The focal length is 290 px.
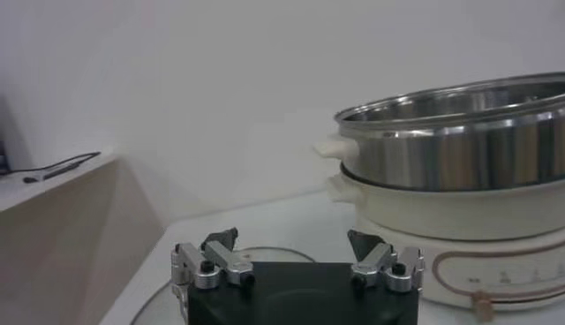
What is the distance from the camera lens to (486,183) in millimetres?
256

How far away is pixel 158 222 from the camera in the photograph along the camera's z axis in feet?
2.500

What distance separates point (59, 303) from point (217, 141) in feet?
2.132

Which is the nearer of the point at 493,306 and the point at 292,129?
the point at 493,306

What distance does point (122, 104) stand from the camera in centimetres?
69.0

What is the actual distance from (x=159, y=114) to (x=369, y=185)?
0.559 meters

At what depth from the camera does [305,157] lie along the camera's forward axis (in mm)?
733

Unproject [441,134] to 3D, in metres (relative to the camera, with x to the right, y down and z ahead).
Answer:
(0.143, -0.026, 0.262)

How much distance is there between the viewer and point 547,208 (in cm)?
26.1

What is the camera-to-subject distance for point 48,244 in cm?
76.4

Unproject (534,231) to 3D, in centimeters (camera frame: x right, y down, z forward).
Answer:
(23.6, 6.4, 27.1)

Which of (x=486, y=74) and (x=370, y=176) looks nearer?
(x=370, y=176)

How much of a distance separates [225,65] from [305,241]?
0.435 m

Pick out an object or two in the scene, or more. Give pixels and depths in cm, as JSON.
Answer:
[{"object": "steamer", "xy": [460, 141], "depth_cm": 25.6}]

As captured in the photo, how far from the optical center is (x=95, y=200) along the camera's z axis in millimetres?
742

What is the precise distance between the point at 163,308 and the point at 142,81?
0.501 metres

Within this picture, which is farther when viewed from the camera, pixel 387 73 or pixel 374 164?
pixel 387 73

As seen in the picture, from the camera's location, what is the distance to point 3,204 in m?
0.403
